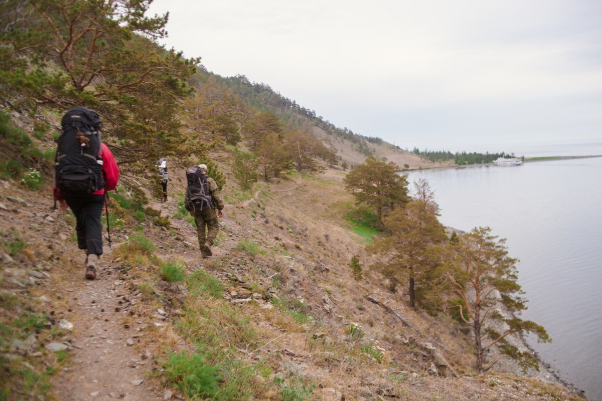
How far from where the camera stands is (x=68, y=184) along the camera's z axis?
426 centimetres

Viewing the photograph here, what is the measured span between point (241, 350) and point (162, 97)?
24.1 feet

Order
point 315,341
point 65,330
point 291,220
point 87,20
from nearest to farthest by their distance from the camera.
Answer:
point 65,330
point 315,341
point 87,20
point 291,220

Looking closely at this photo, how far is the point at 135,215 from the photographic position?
28.0 ft

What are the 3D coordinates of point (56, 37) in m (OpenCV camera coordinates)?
(-5.68, -3.78, 7.59)

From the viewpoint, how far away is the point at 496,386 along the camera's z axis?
939 cm

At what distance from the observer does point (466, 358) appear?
2017cm

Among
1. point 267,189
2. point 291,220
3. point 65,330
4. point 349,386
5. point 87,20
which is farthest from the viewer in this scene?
point 267,189

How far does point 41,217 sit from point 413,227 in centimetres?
2309

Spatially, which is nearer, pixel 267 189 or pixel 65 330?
pixel 65 330

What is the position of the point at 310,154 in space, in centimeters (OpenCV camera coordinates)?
(205, -960, 6838)

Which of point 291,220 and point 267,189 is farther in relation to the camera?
point 267,189

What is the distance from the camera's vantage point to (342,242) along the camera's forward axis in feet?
108

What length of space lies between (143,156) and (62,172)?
4.30 m

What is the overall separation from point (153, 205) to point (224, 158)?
19.5 m

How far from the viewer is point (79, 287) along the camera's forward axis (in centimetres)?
463

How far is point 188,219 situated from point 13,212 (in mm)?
5924

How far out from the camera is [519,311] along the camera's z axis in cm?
2747

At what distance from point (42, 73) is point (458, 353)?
77.0 feet

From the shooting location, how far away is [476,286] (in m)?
19.5

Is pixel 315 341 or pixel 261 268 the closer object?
pixel 315 341

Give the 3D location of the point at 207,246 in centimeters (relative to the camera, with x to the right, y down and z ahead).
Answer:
(-231, 115, 810)

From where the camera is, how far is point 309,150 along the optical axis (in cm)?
6512
